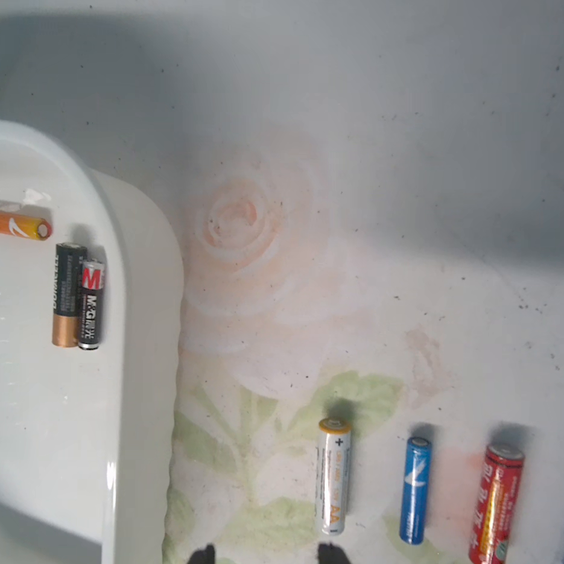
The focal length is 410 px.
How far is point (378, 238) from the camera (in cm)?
16.7
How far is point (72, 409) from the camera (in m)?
0.231
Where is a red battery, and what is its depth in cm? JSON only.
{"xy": [502, 472], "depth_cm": 15.8}
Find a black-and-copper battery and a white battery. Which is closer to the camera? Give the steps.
Black-and-copper battery: at (67, 253), depth ≈ 19.8 cm
White battery: at (333, 451), depth ≈ 17.7 cm
Depths: 17.7 < 19.8
Closer: white battery
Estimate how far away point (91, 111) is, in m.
0.198
